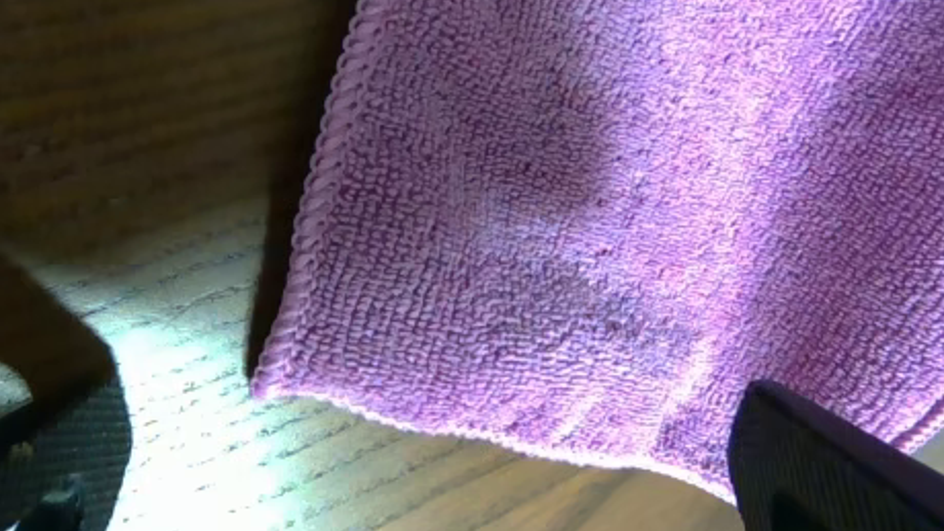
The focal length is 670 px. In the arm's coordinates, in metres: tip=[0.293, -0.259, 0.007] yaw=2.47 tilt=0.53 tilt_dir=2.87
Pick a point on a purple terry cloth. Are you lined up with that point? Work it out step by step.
Purple terry cloth: pixel (690, 177)
Spot straight below the gripper: (367, 359)
Error right in the image ≈ 0.073 m
Error up in the image ≈ 0.022 m
Image right, in the arm's axes = (cos(yaw), sin(yaw)) = (cos(2.47), sin(2.47)) = (-0.783, 0.622)
Image up, in the arm's axes = (-sin(yaw), cos(yaw)) = (-0.622, -0.783)
Move = error right × image right + error up × image up = 0.073 × (-0.783, 0.622) + 0.022 × (-0.622, -0.783) = (-0.071, 0.028) m
Target = tip + move = (0.293, -0.259) + (-0.071, 0.028) = (0.222, -0.231) m
Length of the move = √((-0.071)² + 0.028²) = 0.076 m
Lined up (within 0.02 m)? 0.076 ≥ 0.02, so no
